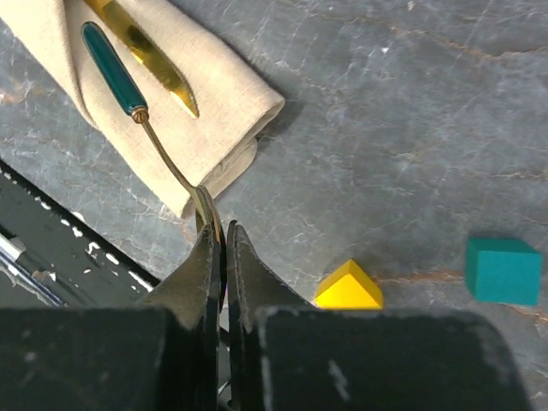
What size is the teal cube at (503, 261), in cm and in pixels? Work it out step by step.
True span: about 3.0 cm
Edge pixels: (500, 302), (505, 239)
Span in pixels = sqrt((505 - 500)^2 + (302 - 239)^2) = 63 px
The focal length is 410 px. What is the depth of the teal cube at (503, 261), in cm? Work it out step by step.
Distance from the camera = focal length * true span / span in pixels = 410 * 3.0 / 63 = 19.5 cm
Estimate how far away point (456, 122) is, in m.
0.21
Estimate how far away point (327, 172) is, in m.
0.23
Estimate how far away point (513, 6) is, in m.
0.19
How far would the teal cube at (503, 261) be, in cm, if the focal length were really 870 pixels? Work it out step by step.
Distance from the camera = focal length * true span / span in pixels = 870 * 3.0 / 63 = 41.4 cm
